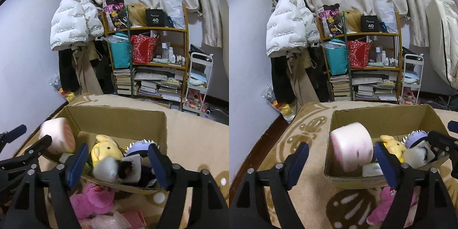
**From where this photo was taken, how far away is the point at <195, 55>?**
21.6 inches

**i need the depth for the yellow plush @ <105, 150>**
8.3 inches

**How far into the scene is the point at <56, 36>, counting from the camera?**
21.4 inches

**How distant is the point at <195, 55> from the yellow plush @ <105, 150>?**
34.4 inches

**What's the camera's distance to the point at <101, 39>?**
29.8 inches

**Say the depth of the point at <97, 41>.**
36.4 inches

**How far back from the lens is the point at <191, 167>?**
7.6 inches

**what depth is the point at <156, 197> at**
6.6 inches

